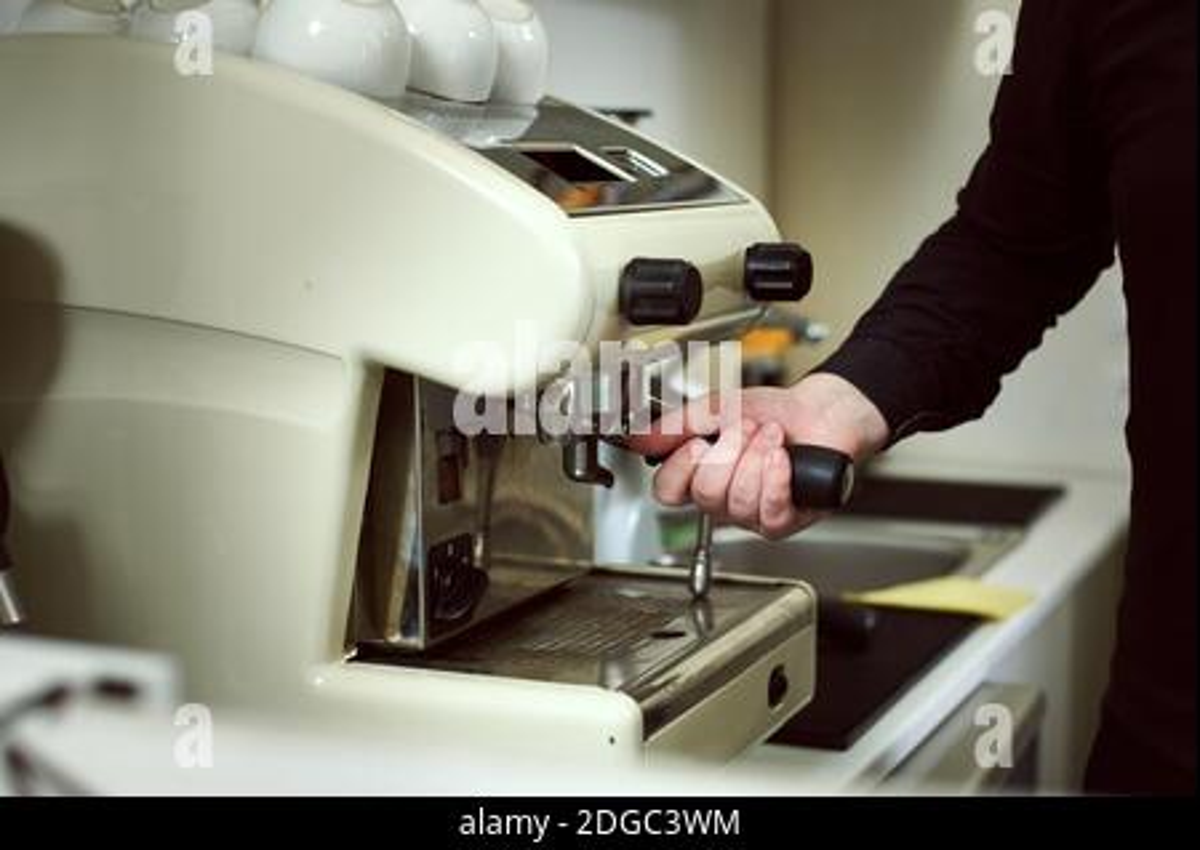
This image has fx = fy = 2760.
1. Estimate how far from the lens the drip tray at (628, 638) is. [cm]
201.2 cm
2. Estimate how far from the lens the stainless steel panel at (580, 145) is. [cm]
201.2 cm
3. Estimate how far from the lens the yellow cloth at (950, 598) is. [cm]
275.0 cm
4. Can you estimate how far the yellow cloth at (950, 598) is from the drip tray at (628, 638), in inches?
31.8 in
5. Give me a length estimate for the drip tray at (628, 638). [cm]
33.7 cm
